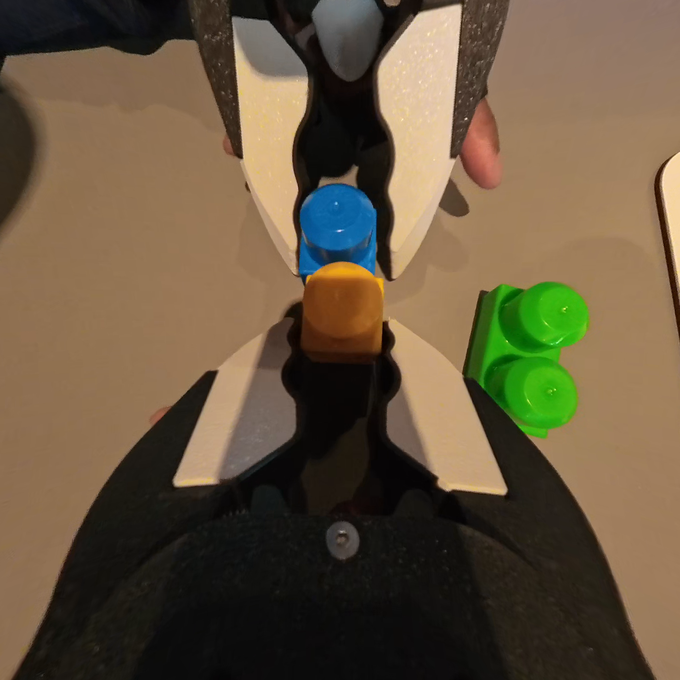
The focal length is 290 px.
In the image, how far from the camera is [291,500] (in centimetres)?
13.4

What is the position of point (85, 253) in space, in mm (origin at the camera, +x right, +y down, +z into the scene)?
(-144, -49, 162)

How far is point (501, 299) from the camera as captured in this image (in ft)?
0.430

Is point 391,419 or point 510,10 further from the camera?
point 510,10

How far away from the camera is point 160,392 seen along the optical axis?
0.145 meters

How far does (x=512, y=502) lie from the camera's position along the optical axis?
0.060 metres

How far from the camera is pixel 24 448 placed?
0.141 m

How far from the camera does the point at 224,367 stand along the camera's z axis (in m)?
0.094

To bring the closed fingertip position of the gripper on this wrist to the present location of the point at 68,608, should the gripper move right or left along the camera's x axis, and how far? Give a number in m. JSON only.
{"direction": "left", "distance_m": 0.043}

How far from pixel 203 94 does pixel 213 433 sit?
217 mm

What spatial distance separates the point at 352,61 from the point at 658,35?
0.221m

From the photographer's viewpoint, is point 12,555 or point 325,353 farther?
point 12,555

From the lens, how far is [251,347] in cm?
10.4

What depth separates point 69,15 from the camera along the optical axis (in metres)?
0.175

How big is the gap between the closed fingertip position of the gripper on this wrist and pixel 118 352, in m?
0.118

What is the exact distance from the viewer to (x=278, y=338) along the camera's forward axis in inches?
4.34

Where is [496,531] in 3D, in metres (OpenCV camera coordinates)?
(0.030, 0.037, 0.056)

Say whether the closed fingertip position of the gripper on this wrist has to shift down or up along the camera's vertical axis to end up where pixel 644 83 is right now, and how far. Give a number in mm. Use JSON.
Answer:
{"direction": "up", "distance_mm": 149}

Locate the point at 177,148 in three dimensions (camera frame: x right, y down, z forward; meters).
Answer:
(-0.099, -0.117, 0.174)

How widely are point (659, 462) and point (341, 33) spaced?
0.229 m

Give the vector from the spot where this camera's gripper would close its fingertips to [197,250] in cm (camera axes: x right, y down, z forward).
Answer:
(-8.1, -4.2, 1.6)

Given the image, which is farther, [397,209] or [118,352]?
[118,352]

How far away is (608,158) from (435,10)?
0.486 feet

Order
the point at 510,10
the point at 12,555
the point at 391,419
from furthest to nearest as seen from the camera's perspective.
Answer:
the point at 510,10, the point at 12,555, the point at 391,419

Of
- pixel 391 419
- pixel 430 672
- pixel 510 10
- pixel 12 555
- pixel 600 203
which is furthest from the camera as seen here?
pixel 510 10

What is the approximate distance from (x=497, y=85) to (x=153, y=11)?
0.220m

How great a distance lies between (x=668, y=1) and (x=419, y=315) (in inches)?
10.72
